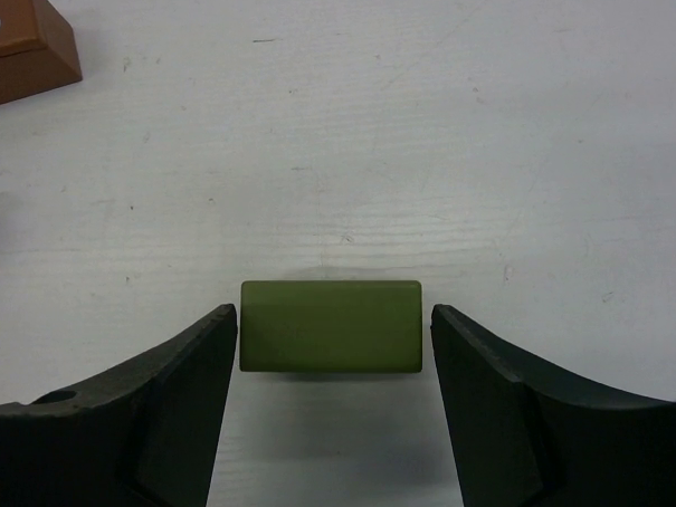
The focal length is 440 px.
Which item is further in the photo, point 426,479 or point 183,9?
point 183,9

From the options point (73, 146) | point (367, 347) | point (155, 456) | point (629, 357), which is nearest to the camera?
point (155, 456)

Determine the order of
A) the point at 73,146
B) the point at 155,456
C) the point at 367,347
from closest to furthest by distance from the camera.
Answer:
1. the point at 155,456
2. the point at 367,347
3. the point at 73,146

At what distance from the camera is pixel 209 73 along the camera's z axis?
19.2cm

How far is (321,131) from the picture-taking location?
0.185m

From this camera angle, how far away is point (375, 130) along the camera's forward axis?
0.184 m

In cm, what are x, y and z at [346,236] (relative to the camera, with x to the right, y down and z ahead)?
(0.4, -0.7, 17.7)

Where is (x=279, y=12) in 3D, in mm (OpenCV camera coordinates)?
(-26, -107, 195)

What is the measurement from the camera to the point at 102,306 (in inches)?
6.93

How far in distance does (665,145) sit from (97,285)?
0.238 meters

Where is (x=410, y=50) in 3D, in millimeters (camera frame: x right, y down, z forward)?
(31, -88, 189)

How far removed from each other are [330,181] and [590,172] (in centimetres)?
10.6

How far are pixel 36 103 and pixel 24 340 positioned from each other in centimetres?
10.3

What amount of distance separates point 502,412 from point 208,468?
0.078m

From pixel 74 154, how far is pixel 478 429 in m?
0.189

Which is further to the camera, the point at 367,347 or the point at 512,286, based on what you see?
the point at 512,286

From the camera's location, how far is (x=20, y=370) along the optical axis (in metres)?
0.173

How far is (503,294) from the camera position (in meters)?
0.170

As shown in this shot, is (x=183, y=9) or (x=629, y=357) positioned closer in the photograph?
(x=629, y=357)

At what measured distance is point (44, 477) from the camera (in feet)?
0.184

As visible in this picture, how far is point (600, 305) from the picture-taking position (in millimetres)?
167

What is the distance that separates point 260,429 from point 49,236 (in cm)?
11.8

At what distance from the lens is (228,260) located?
0.177m
